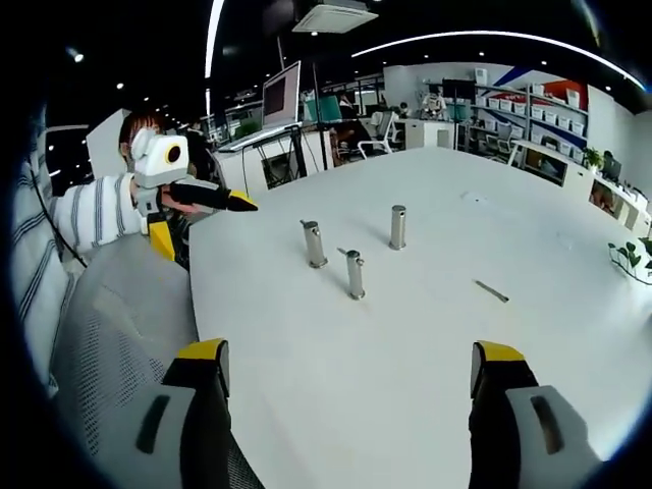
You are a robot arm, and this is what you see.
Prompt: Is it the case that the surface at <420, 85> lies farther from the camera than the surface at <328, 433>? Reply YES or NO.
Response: YES

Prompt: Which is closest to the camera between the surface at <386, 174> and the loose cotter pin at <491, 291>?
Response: the loose cotter pin at <491, 291>

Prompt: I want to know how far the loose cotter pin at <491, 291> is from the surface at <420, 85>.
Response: 6.13m

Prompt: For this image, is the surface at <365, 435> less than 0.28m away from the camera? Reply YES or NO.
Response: YES

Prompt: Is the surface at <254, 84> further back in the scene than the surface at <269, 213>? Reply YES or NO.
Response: YES

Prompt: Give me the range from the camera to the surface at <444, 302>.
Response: 0.23m

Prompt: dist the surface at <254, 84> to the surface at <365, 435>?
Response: 5.91m

